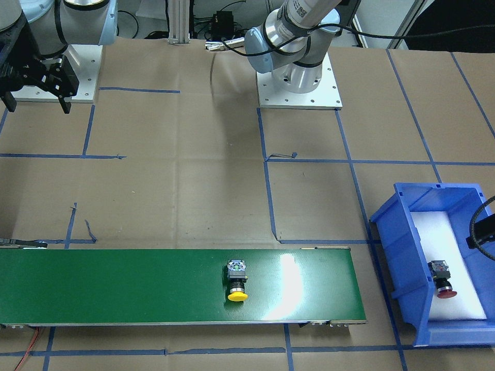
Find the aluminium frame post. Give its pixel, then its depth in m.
(179, 10), 1.088 m
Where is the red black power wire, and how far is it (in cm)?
(33, 343), 72.7 cm
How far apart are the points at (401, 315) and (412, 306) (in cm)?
4.2
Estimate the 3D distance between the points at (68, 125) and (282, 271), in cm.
69.6
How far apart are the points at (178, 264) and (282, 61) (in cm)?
56.8
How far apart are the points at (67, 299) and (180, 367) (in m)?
0.264
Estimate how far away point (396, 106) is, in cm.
110.6
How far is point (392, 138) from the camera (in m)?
1.043
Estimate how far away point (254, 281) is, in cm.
74.7
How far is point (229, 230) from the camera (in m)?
0.873
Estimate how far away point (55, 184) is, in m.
0.914
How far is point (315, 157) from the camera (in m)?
0.997
